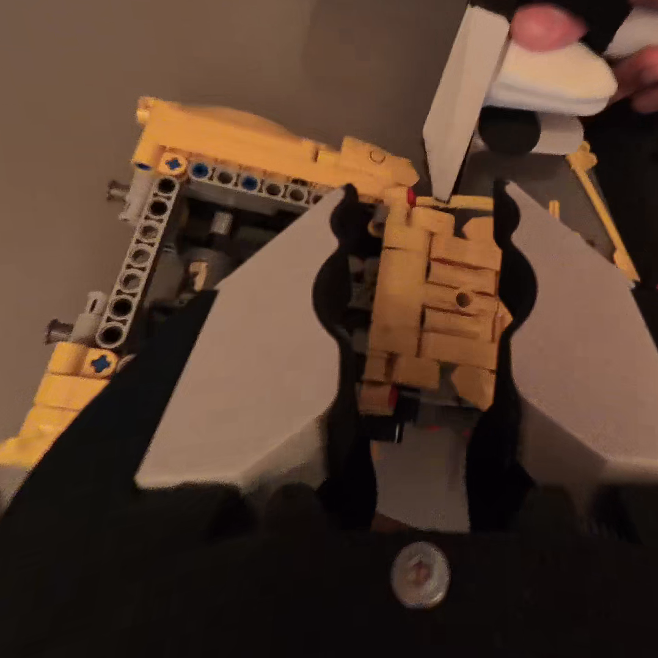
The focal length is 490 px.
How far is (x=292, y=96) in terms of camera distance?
22.5cm

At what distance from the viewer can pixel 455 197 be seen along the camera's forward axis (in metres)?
0.15

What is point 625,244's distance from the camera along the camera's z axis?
9.33 inches

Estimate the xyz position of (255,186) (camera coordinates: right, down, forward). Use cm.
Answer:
(-2.4, -5.2, 17.3)

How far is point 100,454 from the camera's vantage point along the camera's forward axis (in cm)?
7.7

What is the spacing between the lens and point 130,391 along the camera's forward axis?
8.4 centimetres

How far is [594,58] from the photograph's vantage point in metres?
0.14

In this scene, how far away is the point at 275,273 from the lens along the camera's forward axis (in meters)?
0.10

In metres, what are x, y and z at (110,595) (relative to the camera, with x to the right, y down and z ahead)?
(-0.021, 0.026, 0.064)

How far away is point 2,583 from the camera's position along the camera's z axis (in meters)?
0.07

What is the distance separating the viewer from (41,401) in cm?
15.3
